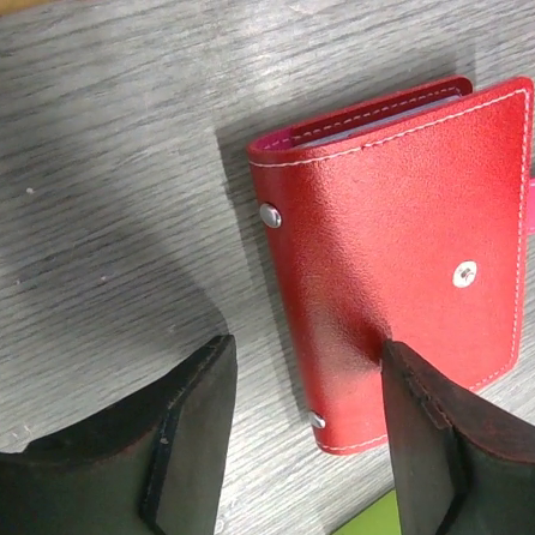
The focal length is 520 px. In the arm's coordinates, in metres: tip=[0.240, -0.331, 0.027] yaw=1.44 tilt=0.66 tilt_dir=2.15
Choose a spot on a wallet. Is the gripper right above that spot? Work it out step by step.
Wallet: pixel (406, 204)
Going straight down, the gripper lands at: (304, 348)
Offset right in the image ≈ 0.025 m
Offset up in the image ≈ 0.042 m
Image right, in the arm's axes = (cos(yaw), sin(yaw)) = (cos(1.44), sin(1.44)) = (0.130, 0.991)
Image up, in the arm's axes = (-sin(yaw), cos(yaw)) = (-0.991, 0.130)
Move = offset right × image right + offset up × image up = 0.025 × (0.130, 0.991) + 0.042 × (-0.991, 0.130) = (-0.038, 0.030) m
Target = tip + move = (0.240, -0.331) + (-0.038, 0.030) = (0.202, -0.301) m
Distance to move = √((-0.038)² + 0.030²) = 0.048 m
Lined up (within 0.02 m)? 0.048 ≥ 0.02, so no
